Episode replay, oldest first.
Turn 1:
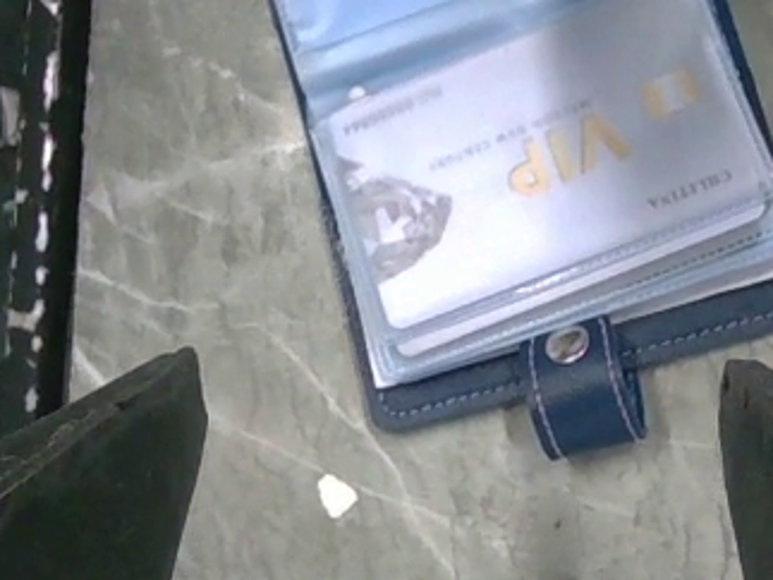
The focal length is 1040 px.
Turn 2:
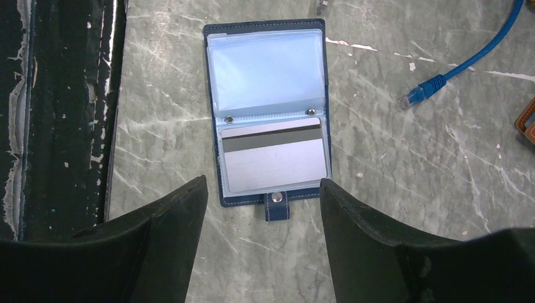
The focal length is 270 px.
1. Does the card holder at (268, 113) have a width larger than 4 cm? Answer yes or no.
yes
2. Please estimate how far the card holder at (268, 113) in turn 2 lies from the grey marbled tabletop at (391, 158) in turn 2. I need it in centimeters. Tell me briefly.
That's roughly 12.6 cm.
